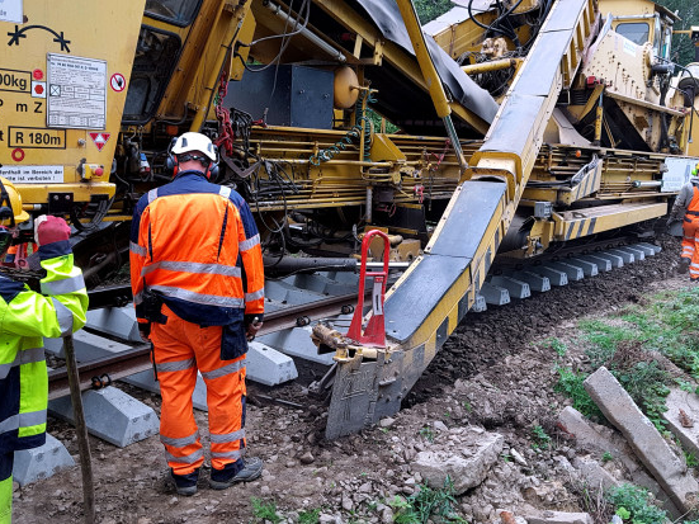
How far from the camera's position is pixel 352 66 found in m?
6.32

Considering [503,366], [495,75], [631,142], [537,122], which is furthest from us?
[631,142]

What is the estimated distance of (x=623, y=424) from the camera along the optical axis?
14.6 ft

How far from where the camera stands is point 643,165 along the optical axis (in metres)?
9.62

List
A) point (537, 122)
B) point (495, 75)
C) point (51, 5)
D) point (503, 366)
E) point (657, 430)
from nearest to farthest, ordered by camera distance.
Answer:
1. point (51, 5)
2. point (657, 430)
3. point (503, 366)
4. point (537, 122)
5. point (495, 75)

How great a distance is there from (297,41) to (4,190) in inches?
153

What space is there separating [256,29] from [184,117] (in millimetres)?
1257

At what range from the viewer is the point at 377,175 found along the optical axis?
651cm

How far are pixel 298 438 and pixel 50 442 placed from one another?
122cm

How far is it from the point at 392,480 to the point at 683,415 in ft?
7.87

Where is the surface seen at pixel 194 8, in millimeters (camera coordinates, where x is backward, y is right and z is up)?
(-4667, -995, 1633)

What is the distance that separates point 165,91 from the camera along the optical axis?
478 centimetres

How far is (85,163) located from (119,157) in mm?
569

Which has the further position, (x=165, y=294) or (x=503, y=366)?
(x=503, y=366)

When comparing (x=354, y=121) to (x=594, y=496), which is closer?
(x=594, y=496)

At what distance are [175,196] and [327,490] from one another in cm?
149

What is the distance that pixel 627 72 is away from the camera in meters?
8.77

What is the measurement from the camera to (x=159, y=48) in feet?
15.3

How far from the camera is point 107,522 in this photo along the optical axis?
9.95 feet

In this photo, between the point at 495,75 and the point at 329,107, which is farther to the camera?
the point at 495,75

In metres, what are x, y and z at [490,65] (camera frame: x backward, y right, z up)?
(-7.82, 1.54, 2.14)

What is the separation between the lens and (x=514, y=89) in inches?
258

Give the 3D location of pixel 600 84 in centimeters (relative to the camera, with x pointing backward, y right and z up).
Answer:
(-806, 284, 201)
